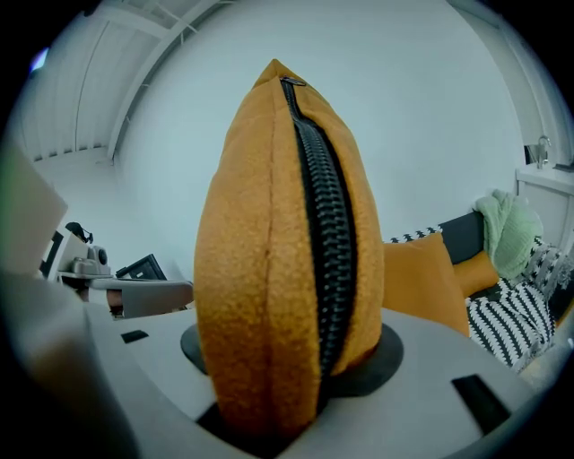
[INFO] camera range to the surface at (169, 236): 1086 millimetres
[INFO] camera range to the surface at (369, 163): 489 millimetres
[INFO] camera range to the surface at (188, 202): 861 millimetres
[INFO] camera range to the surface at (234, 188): 63 millimetres
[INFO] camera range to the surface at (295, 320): 45 millimetres
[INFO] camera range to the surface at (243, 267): 51 millimetres
